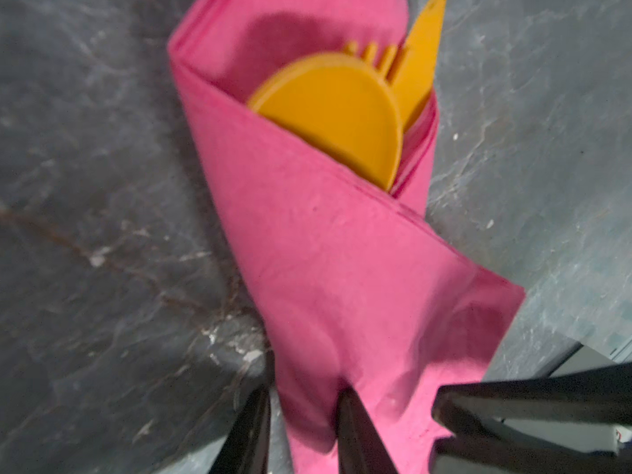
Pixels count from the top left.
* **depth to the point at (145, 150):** 0.059m.
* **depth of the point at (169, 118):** 0.060m.
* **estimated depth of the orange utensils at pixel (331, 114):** 0.058m.
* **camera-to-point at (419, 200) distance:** 0.087m.
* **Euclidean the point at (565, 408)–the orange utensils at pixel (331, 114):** 0.104m.
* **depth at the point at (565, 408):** 0.091m.
